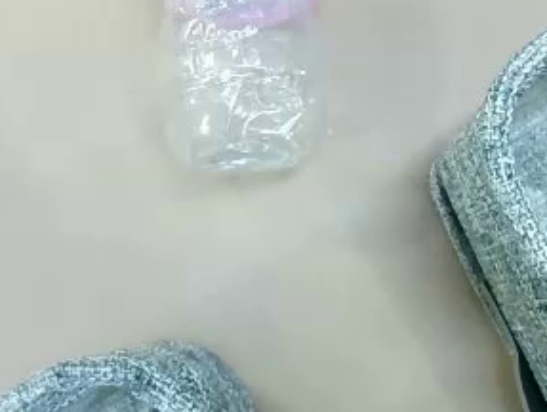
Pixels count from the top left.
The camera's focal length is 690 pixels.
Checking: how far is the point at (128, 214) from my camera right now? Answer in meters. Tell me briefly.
The depth of the point at (128, 214) is 0.25 meters.
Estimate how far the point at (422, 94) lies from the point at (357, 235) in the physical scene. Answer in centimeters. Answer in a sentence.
The direct distance between the point at (357, 235) and the point at (422, 94) works out to 6 centimeters.
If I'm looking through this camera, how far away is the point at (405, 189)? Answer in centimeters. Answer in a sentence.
The camera is separated from the point at (405, 189) by 24 centimeters.
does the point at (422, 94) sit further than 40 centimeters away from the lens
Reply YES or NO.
NO
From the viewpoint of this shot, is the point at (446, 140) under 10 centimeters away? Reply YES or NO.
NO
